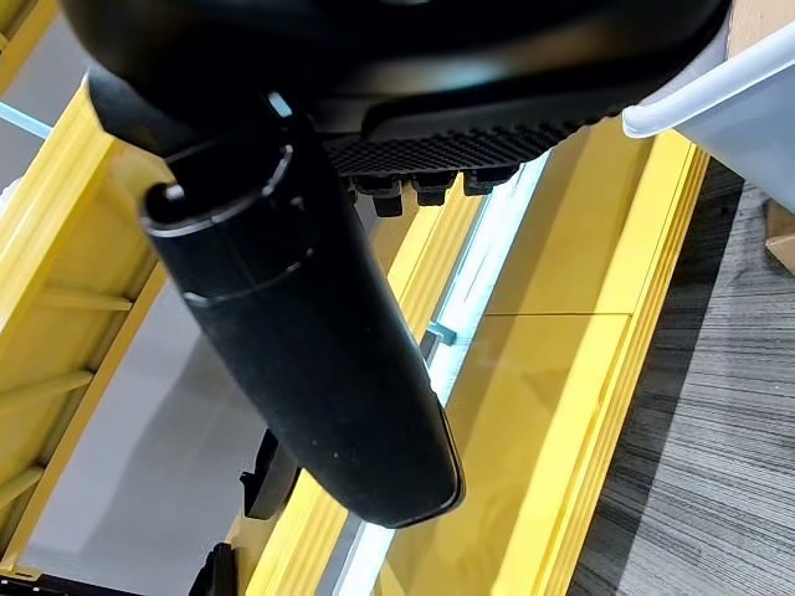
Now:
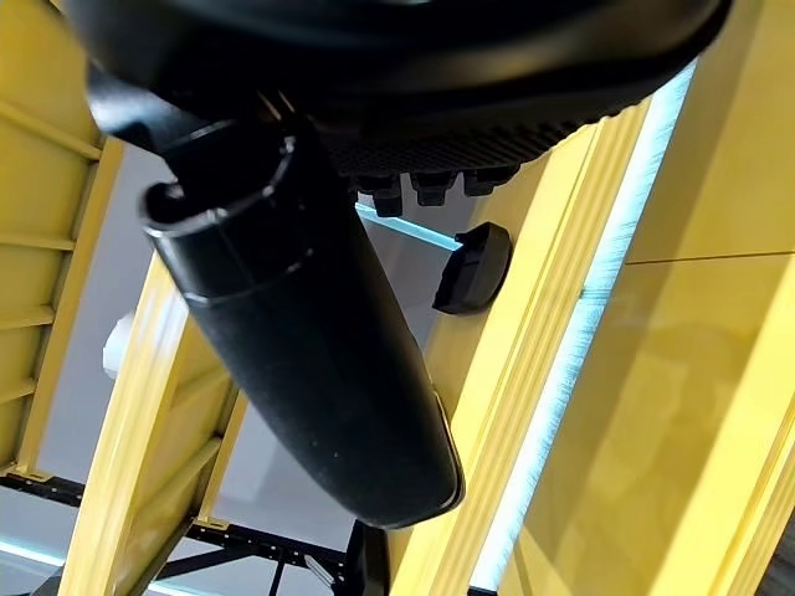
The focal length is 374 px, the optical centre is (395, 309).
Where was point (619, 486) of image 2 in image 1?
[465, 510]
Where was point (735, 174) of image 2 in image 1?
[561, 251]
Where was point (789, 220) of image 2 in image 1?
[592, 289]
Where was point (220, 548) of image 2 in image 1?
out of view
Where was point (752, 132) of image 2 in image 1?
[574, 220]
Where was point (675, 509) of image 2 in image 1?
[504, 527]
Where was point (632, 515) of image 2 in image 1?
[473, 536]
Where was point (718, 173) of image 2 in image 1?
[551, 248]
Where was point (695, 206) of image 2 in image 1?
[534, 272]
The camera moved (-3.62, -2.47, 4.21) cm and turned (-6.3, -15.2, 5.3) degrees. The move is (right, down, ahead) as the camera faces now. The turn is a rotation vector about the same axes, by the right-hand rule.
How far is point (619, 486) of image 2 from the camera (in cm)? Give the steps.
In image 1: (465, 510)
Lens distortion: small
Without the rotation = (465, 510) rotated by (6.3, 15.2, -5.3) degrees = (587, 464)
Parallax in x = 587 - 619 = -32 px
Pixels from centre = 587 - 395 = 192 px
Depth = (focal length · move right - pixels from centre · move ahead) / parallax = (374 · (-3.62) - 192 · 4.21) / (-32) = (-1353.88 - 808.32) / (-32) = -2162.2 / (-32) = 67.6 cm
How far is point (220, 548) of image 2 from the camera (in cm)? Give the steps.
In image 1: out of view, so can't triangulate
Depth by eye ≈ 88.4 cm
